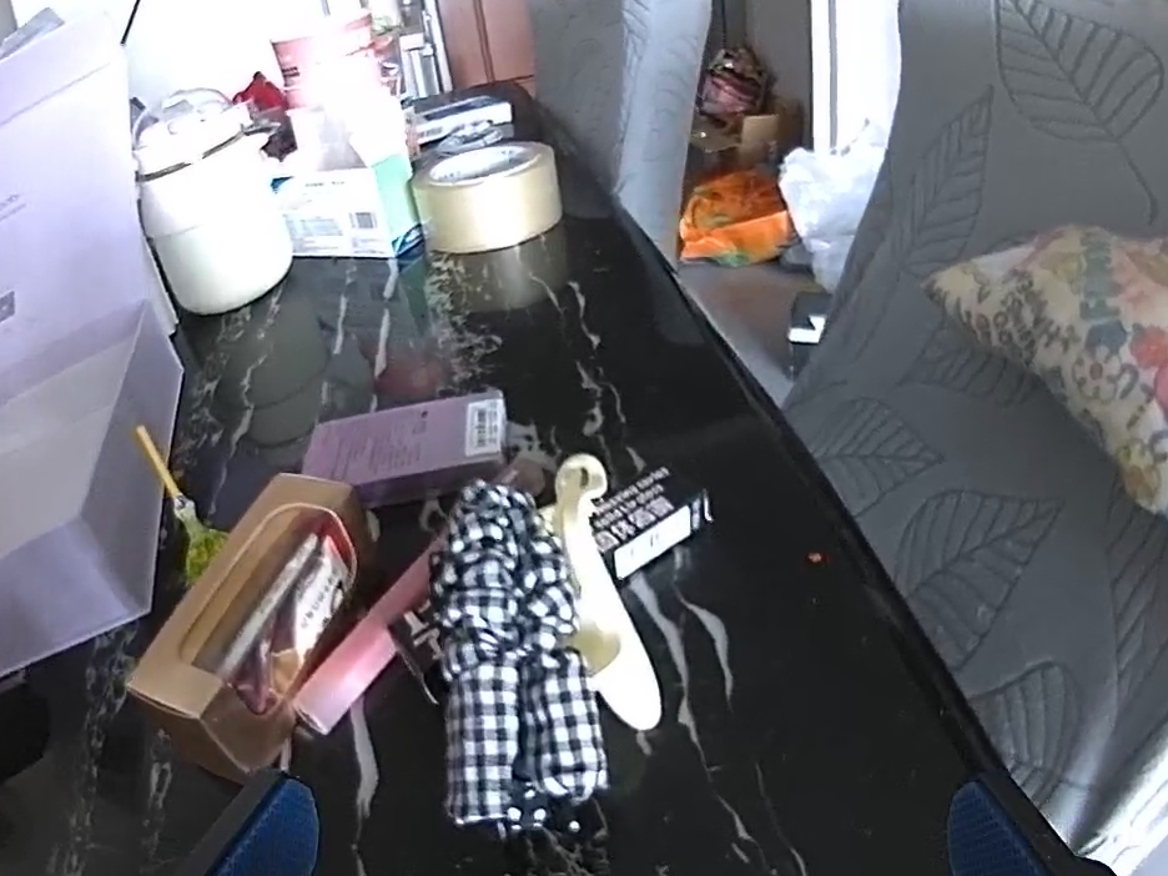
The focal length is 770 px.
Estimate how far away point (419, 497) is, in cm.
30.9
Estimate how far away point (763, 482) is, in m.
0.299
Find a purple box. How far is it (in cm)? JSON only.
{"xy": [402, 456], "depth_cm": 30.8}
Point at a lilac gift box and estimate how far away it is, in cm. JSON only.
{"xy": [41, 297], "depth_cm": 36.8}
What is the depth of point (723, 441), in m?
0.319
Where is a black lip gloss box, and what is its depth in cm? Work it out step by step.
Pixel: (638, 523)
Endpoints: (626, 484), (669, 549)
Size in the image = √((669 - 626)² + (549 - 484)²) = 78 px
Real size ≈ 2.8 cm
Depth = focal length × real size / size in the image = 770 × 2.8 / 78 = 27.6 cm
